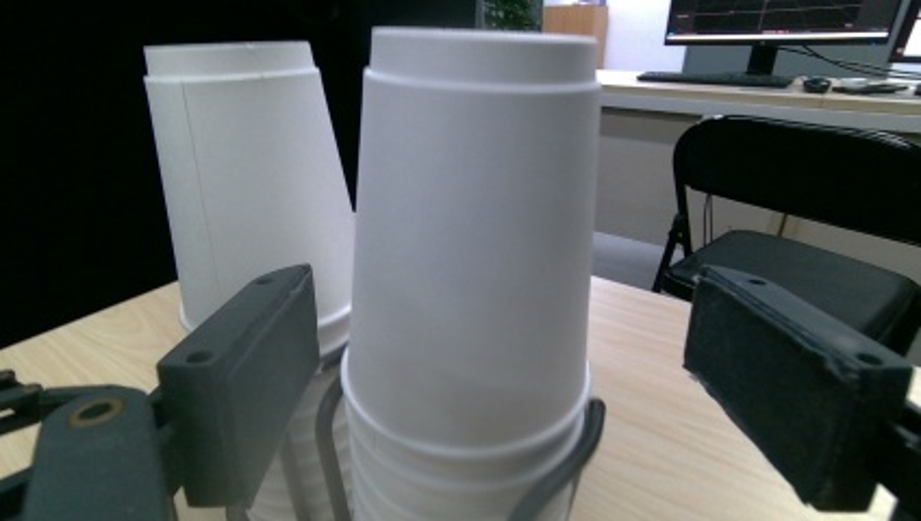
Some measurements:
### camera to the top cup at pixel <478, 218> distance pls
Roughly 11.0 cm

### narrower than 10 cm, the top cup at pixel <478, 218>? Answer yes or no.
Yes

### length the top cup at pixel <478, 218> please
Roughly 10.9 cm

